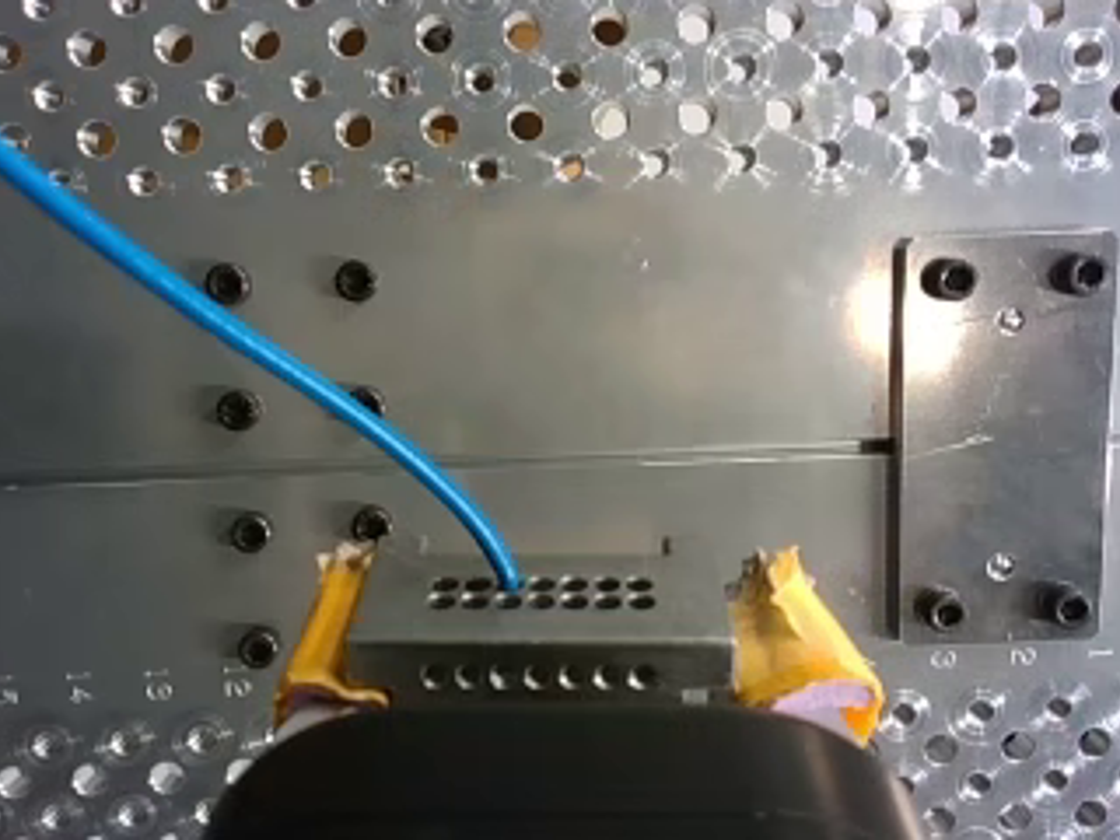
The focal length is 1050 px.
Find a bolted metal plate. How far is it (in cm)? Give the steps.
Location: (1006, 327)
Endpoints: (1000, 640), (1007, 237)
Size in the image = √((1007 − 1000)² + (640 − 237)²) = 403 px
Real size ≈ 9.8 cm
Distance from the camera = focal length × real size ÷ size in the image = 1050 × 9.8 ÷ 403 = 25.5 cm
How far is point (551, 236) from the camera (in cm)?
25.0
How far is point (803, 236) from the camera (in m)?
0.251
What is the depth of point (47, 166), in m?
0.247
